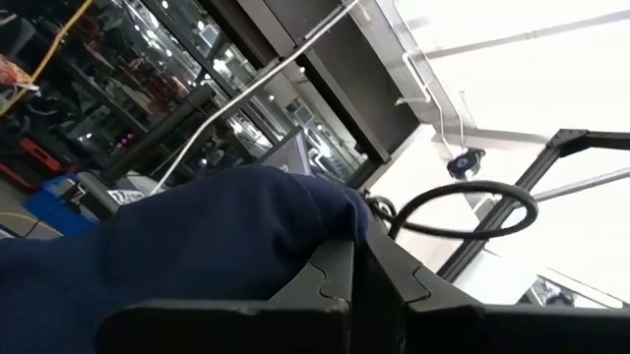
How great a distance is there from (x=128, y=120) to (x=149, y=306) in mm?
3204

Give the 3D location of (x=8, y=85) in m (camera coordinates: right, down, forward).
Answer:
(-1.404, -0.432, 1.433)

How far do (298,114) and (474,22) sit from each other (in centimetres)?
186.4

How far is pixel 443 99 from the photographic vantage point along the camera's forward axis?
9.862 feet

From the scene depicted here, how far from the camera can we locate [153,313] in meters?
0.04

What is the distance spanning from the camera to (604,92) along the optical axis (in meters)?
1.80

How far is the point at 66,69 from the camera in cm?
251.4

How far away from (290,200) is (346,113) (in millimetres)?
3186

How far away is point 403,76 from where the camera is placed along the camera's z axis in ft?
10.44

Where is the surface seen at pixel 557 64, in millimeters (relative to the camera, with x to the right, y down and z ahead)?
(1442, -697, 1894)

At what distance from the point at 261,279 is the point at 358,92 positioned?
328.0cm

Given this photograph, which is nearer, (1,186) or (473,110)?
(1,186)

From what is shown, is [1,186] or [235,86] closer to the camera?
[1,186]

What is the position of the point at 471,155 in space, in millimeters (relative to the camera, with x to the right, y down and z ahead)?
(1401, -222, 2903)

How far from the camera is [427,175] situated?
3.20 metres

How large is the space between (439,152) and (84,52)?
3349mm

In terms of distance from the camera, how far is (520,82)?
220.6 centimetres

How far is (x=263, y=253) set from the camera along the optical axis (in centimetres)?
9.8

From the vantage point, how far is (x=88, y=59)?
2.62m

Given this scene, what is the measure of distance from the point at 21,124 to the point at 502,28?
10.967 ft

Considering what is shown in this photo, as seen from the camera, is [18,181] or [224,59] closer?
[18,181]
